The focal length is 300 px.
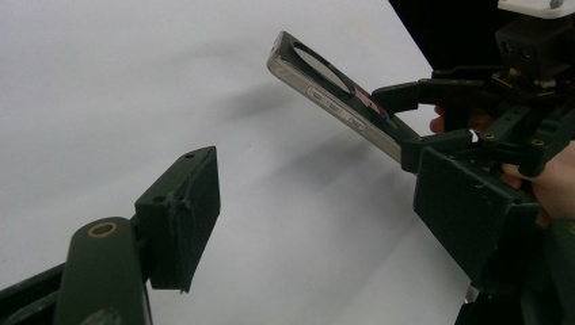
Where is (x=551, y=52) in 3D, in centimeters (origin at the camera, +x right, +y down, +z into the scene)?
(16.1, -6.8, 17.9)

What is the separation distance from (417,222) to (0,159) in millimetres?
335

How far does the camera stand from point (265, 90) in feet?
0.870

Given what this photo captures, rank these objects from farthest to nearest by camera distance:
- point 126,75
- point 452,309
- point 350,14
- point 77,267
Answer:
1. point 350,14
2. point 452,309
3. point 126,75
4. point 77,267

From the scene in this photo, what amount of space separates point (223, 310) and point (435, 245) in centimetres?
24.2

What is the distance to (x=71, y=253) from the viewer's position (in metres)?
0.058

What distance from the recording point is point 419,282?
0.283m

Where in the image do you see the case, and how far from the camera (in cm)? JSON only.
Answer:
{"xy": [326, 95], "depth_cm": 17.0}

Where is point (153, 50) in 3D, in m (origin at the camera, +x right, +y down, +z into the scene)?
(-0.100, -0.084, 0.218)

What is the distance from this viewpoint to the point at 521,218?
6.7 cm

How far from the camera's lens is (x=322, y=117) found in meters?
0.294

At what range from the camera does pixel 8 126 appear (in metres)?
0.155

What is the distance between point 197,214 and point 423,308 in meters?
0.272

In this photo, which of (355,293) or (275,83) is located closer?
(355,293)

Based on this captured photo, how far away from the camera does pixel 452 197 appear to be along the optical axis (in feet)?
0.277

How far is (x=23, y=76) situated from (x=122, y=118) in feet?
0.176

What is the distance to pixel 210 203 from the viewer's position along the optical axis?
0.309 feet

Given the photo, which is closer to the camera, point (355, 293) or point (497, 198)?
point (497, 198)
